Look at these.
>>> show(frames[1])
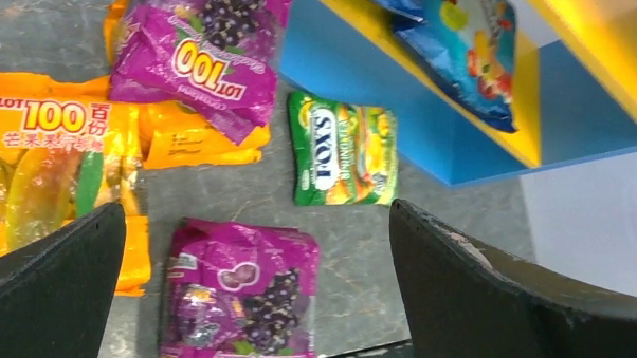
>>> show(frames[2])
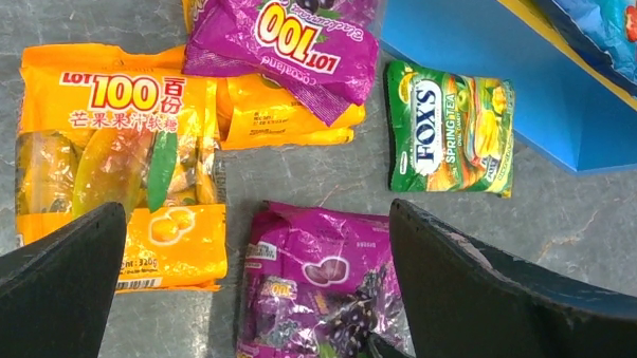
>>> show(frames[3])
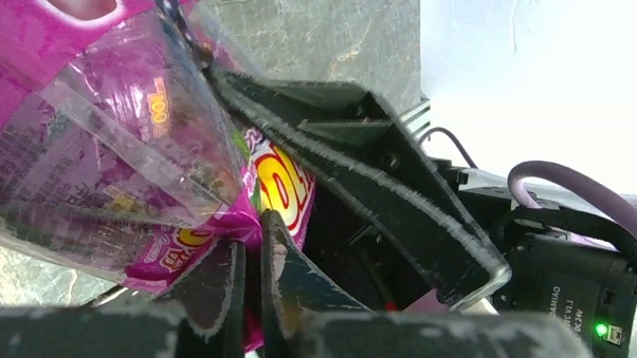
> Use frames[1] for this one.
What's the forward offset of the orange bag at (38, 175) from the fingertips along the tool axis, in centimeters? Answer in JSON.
{"answer_cm": 10.7}
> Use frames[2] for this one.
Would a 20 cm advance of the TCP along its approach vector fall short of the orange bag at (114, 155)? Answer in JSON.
{"answer": false}
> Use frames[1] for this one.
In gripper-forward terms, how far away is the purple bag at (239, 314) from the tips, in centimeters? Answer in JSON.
{"answer_cm": 6.1}
